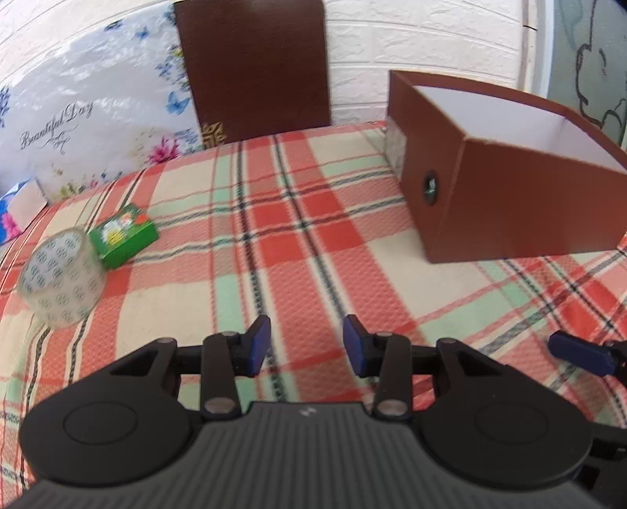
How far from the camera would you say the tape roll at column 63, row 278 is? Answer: Approximately 166 millimetres.
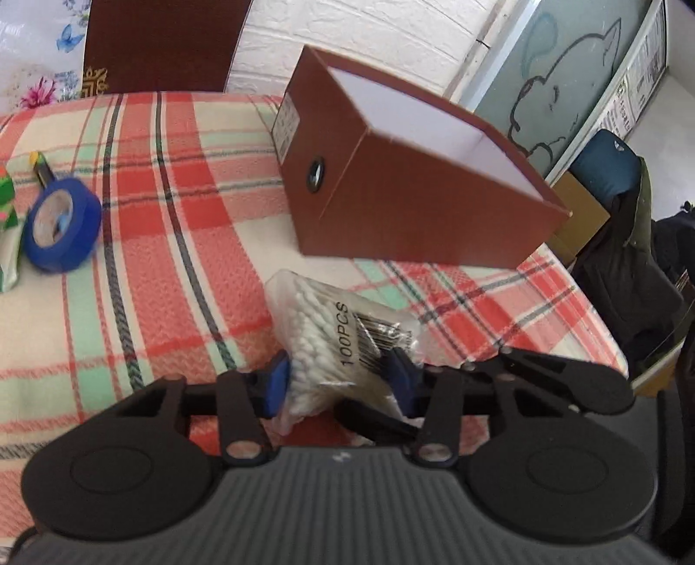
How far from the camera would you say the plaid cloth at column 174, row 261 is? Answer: Approximately 181 millimetres.
